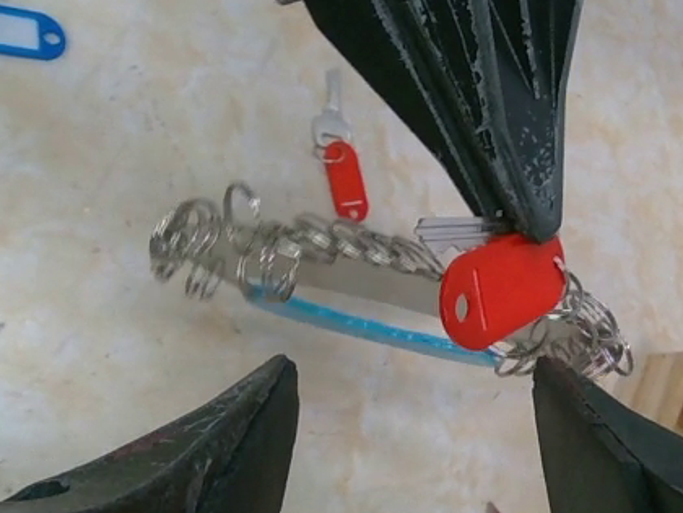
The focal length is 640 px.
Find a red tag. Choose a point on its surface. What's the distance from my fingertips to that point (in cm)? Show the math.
Where the fingertips would meet: pixel (419, 369), depth ≈ 14.9 cm
Red tag: pixel (506, 284), depth ≈ 14.7 cm
Forward = object depth − fingertip depth = 14.7 − 14.9 = -0.2 cm
Right of the fingertips ≈ 2.0 cm
Down from the fingertips ≈ -2.0 cm
Straight-line distance = √(forward² + right² + down²) = √((-0.2)² + 2.0² + (-2.0)²) = 2.8 cm
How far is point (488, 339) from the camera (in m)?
0.14
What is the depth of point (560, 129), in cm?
16.1
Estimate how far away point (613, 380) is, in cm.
48.2
